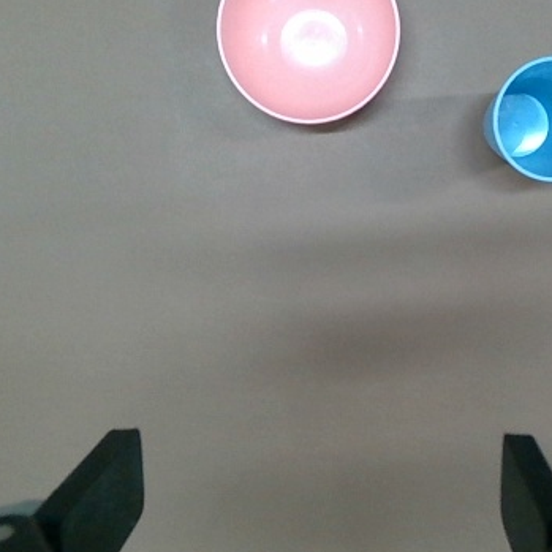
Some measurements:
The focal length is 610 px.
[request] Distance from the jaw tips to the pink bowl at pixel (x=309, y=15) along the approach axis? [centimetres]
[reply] 34.8 cm ahead.
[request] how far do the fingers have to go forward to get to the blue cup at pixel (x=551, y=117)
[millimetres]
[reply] I'd say 353 mm.
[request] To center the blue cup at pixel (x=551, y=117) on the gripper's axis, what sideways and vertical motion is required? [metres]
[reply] It's 0.165 m right and 0.107 m up in the gripper's frame.
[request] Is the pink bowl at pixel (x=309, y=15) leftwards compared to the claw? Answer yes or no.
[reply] Yes
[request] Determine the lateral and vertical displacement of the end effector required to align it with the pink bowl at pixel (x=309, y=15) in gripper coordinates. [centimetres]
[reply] It's 3.3 cm left and 18.7 cm up.
